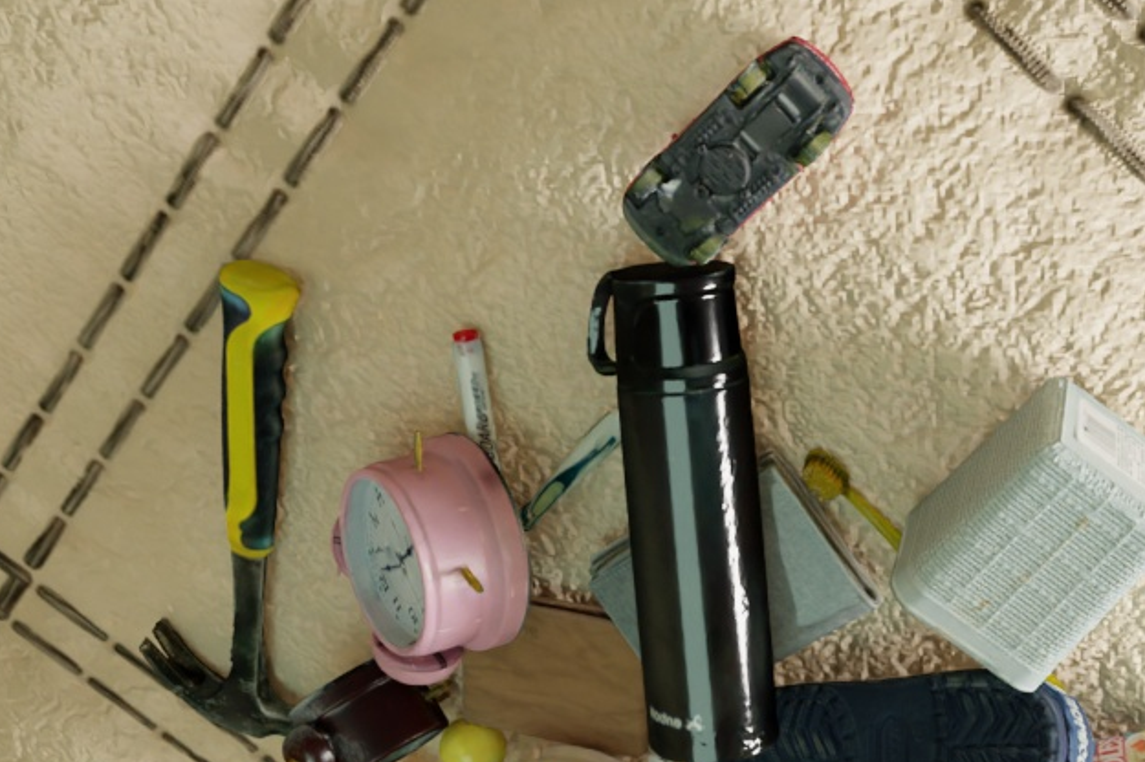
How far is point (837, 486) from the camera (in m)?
0.867
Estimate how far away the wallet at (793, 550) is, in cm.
89.2
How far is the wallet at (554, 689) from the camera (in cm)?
96.7
